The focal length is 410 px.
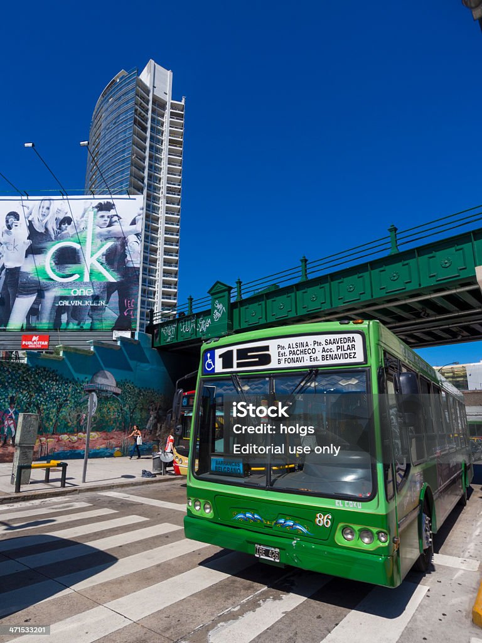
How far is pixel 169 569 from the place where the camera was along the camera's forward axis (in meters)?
5.50

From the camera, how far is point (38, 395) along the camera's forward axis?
1970 centimetres

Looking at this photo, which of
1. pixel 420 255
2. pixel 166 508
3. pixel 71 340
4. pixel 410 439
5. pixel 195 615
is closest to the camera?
pixel 195 615

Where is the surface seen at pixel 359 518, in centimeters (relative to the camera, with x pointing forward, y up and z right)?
(407, -198, 119)

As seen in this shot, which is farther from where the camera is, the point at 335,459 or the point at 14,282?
the point at 14,282

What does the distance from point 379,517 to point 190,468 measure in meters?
2.65

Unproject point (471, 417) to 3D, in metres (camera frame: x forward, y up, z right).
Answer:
(41.66, -9.89, 23.68)

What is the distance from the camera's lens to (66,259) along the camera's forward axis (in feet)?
99.2

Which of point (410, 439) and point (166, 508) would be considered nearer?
point (410, 439)

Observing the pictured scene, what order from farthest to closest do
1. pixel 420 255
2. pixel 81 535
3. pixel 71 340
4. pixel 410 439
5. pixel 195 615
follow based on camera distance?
pixel 71 340 → pixel 420 255 → pixel 81 535 → pixel 410 439 → pixel 195 615

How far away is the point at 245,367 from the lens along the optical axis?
5.40 metres

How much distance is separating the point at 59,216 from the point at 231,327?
19142mm

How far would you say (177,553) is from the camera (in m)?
6.18

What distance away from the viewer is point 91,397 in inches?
508

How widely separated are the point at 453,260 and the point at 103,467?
1584 centimetres

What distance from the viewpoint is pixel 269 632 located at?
384 centimetres

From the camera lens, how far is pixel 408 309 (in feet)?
53.7

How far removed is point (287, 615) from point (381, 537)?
1.29 meters

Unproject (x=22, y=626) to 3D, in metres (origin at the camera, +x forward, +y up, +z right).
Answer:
(3.93, -2.95, -2.12)

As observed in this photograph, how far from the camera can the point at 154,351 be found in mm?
25797

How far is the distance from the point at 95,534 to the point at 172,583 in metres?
2.90

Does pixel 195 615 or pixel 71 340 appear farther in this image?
pixel 71 340

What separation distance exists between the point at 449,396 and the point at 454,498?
7.32ft
